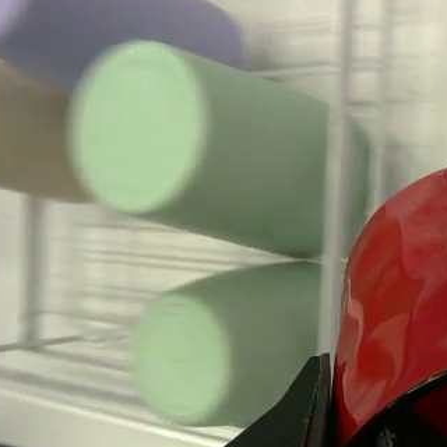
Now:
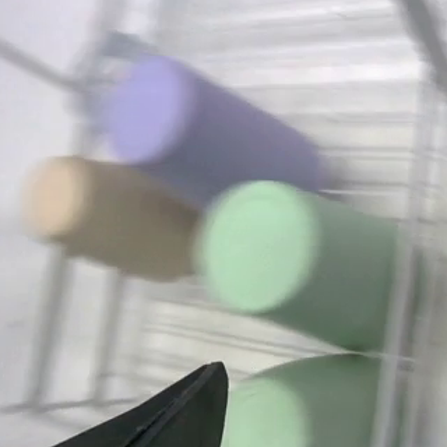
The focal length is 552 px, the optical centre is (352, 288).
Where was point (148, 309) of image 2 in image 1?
[76, 236]
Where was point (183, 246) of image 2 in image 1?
hidden
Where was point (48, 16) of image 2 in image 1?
out of view
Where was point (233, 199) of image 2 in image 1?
[97, 67]
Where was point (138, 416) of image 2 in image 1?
on the gripper
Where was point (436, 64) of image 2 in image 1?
out of view
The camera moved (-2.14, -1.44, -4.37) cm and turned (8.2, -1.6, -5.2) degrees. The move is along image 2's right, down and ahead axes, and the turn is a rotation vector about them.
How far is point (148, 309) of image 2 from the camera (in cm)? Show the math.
In image 1: (76, 236)
Lens distortion: small
With the camera's turn undone = (76, 236) rotated by (-8.2, 1.6, 5.2) degrees = (99, 292)
Shift in x = 99 - 148 = -49 px
Pixels from centre = 99 - 352 = -253 px
Depth = (focal length * move right - pixels from centre * move ahead) / shift = (552 * (-2.14) - (-253) * (-4.37)) / (-49) = (-1181.28 - 1105.61) / (-49) = -2286.89 / (-49) = 46.7 cm
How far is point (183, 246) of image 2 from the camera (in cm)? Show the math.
In image 1: hidden, so can't triangulate
Depth by eye ≈ 39.5 cm
